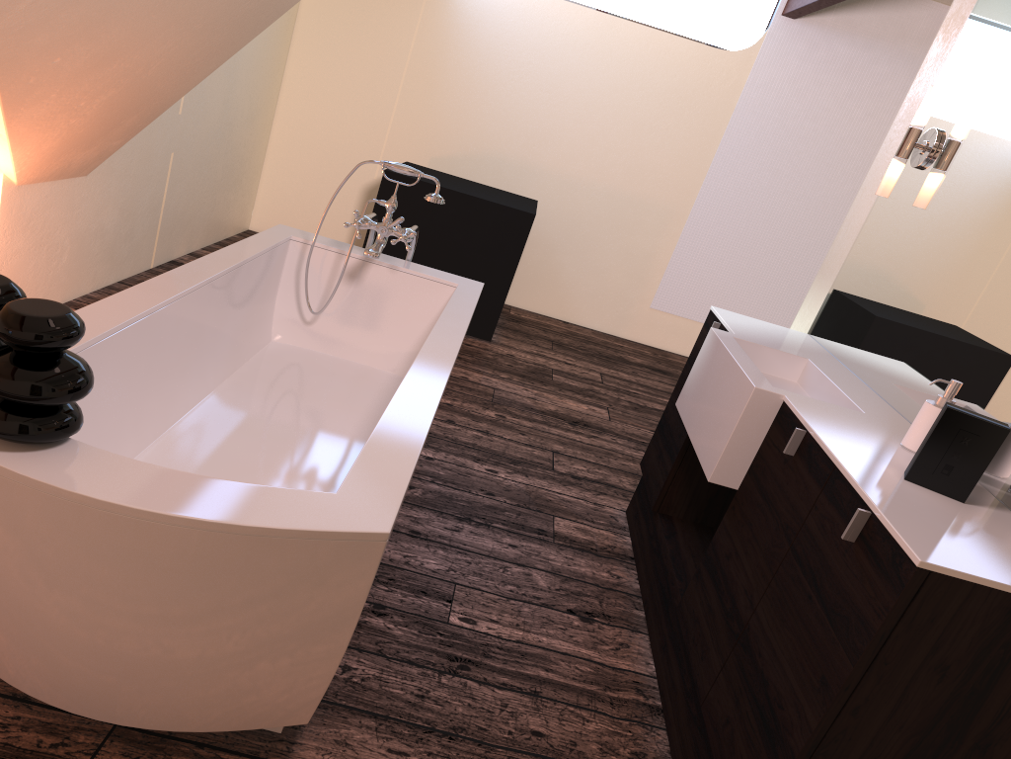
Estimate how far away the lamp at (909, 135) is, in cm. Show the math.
Edges: (933, 87), (877, 195)
Real size ≈ 37.0 cm
Size in pixels = √((933 - 877)² + (195 - 87)²) = 122 px
Focal length ≈ 870 px
Depth = focal length × real size / size in pixels = 870 × 37.0 / 122 = 263.9 cm
